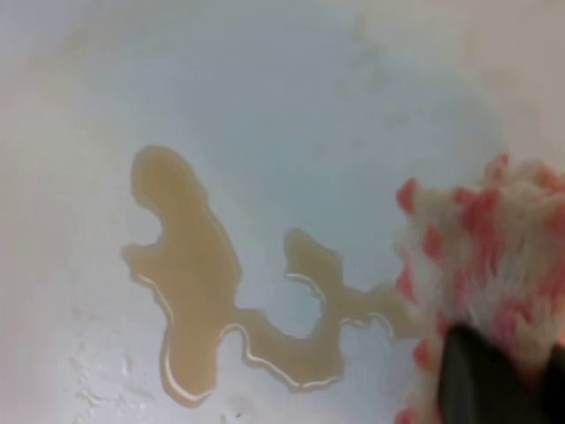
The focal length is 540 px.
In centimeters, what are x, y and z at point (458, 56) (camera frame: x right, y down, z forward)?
(5.8, -5.3, 16.9)

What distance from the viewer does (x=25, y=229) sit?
0.756ft

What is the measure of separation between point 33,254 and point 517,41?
0.654 feet

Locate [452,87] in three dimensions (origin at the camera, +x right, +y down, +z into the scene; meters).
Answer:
(0.056, -0.044, 0.169)

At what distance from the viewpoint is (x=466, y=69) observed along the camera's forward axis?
0.550ft

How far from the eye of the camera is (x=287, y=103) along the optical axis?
188 millimetres

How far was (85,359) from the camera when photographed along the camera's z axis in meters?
0.222

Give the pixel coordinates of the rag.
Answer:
[481, 256]

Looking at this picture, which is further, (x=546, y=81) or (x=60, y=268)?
(x=60, y=268)

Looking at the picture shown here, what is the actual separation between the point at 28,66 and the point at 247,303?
13.7 cm

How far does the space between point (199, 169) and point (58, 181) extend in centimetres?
6.5

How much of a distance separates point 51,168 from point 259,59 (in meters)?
0.100

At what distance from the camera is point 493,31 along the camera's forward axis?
166 mm

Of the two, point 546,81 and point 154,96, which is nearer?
point 546,81

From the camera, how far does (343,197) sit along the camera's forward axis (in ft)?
0.597

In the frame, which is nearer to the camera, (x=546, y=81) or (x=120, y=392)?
(x=546, y=81)

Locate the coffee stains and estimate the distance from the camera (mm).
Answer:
(204, 275), 201 mm

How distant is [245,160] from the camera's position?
194 millimetres

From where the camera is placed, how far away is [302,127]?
186mm
